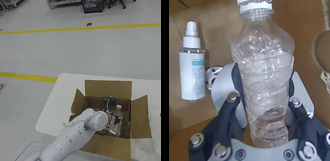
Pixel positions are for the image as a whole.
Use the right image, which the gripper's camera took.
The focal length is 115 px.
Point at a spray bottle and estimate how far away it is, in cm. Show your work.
Pixel: (192, 66)
Opposite edges: (192, 20), (192, 100)
Apparent size = 100 - 20 = 80 px
True size ≈ 13.7 cm
Distance from the camera = focal length × true size / apparent size = 115 × 13.7 / 80 = 19.7 cm
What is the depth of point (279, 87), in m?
0.110
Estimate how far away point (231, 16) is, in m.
0.222
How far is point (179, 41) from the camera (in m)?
0.202
